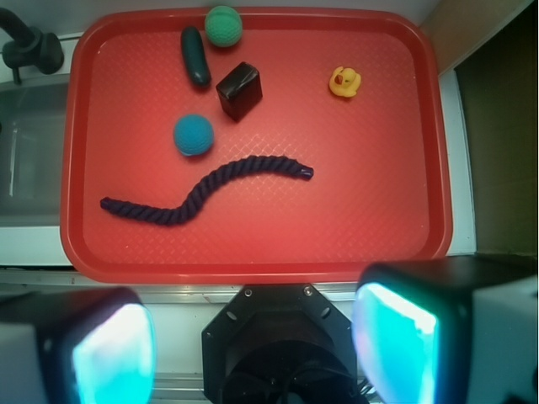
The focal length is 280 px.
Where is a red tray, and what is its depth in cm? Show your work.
Position in the image: (379, 168)
Endpoints: (64, 146), (445, 146)
Size in pixels = 445 - 64 = 381 px
Physical size ≈ 41.0 cm
Distance = focal length * physical size / size in pixels = 280 * 41.0 / 381 = 30.1 cm
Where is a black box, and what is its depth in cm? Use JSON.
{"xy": [240, 89], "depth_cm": 26.2}
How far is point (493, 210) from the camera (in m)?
0.279
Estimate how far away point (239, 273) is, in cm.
27.6
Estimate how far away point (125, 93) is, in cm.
30.2
